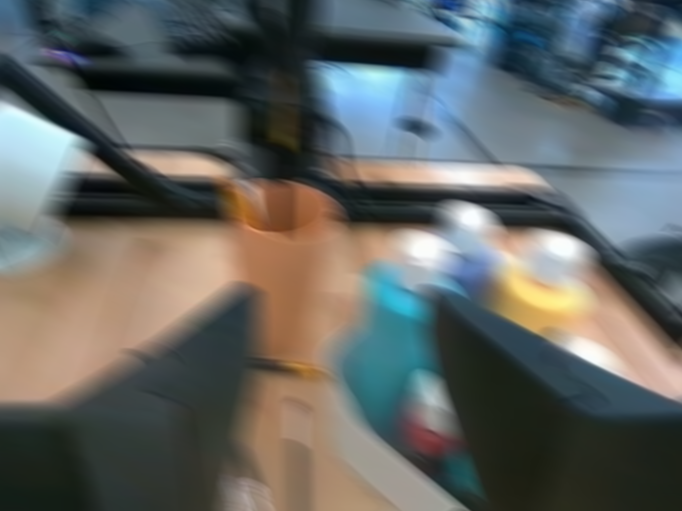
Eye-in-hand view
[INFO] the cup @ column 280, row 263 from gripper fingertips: 8 inches.
